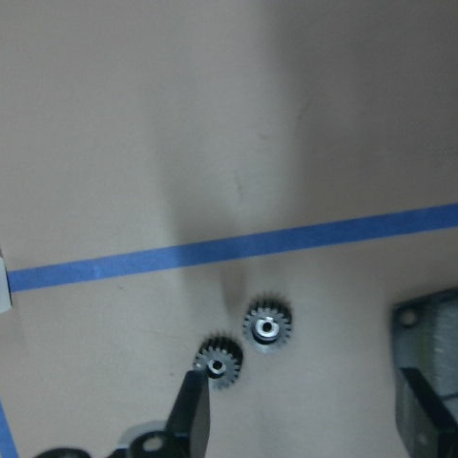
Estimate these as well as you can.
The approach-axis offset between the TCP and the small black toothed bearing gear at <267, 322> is 38 mm.
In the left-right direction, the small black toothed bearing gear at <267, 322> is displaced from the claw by 12 mm to the left.
